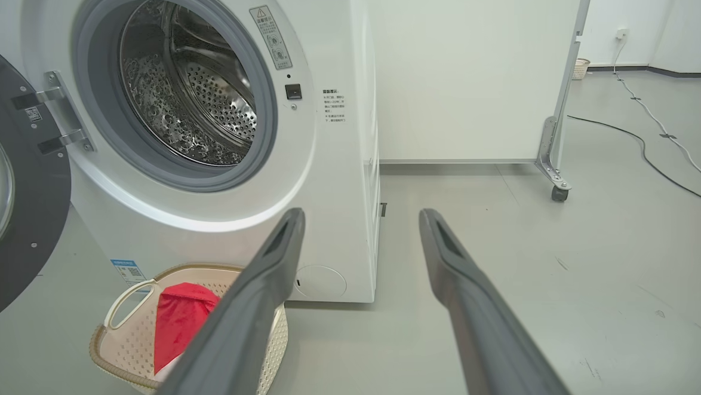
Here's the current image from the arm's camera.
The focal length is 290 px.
<question>Where along the depth axis is point (147, 132), counting from the camera in meters?</question>
<answer>0.530</answer>
<question>Estimate the distance that separates point (400, 288) and point (22, 268). [meters]</question>
<answer>0.643</answer>
<question>Of point (400, 288) and point (552, 74), is the latter farther from the camera?</question>
<answer>yes</answer>
<question>Between point (510, 244) and point (149, 363), which is at greater depth?</question>
<answer>point (510, 244)</answer>
